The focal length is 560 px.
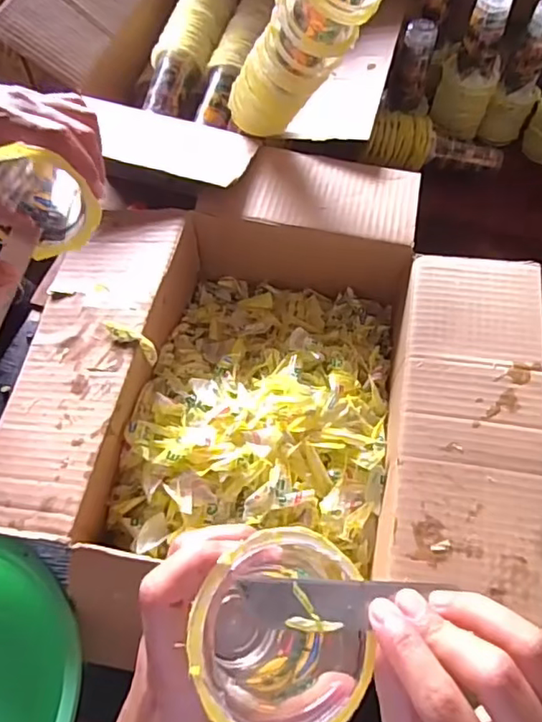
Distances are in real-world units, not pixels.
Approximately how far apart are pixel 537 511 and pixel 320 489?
0.570 ft

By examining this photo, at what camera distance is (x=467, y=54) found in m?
0.70

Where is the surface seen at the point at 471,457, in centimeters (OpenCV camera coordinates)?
(16.2, 7.7, 45.6)

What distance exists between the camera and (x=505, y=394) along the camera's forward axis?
47.4 cm

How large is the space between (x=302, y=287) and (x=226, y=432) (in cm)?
21.6

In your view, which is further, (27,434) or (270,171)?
(270,171)

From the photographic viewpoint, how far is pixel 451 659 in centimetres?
20.8

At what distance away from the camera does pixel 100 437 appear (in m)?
0.47

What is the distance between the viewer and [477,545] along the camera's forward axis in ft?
1.40

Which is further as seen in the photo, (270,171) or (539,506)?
(270,171)

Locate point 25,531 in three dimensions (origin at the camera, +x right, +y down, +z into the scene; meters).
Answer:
(-0.190, 0.131, 0.453)

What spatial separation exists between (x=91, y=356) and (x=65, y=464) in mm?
99

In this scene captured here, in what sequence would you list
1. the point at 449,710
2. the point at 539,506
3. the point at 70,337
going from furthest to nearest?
the point at 70,337 → the point at 539,506 → the point at 449,710

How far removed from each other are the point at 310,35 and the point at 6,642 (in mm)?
577

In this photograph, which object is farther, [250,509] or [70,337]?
[70,337]

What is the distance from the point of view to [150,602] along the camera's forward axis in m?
0.22

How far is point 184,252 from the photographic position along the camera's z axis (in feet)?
1.88

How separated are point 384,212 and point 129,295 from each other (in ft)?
0.90

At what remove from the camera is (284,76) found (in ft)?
1.73

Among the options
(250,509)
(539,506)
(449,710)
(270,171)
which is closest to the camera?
(449,710)

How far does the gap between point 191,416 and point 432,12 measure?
0.66m

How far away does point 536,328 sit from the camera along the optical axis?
49.9 centimetres

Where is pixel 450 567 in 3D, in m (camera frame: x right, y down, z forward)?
(0.132, 0.150, 0.421)
